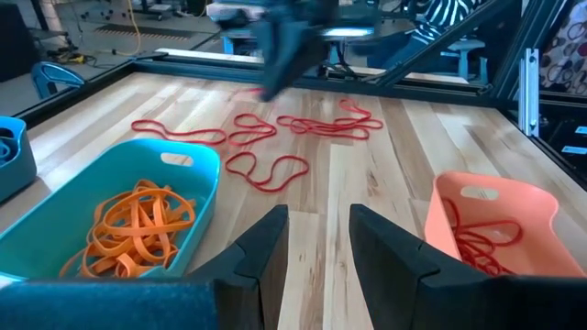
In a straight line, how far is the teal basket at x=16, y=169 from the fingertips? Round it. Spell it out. Thirty-three centimetres.
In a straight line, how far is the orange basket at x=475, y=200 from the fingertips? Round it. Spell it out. Twenty-three centimetres.
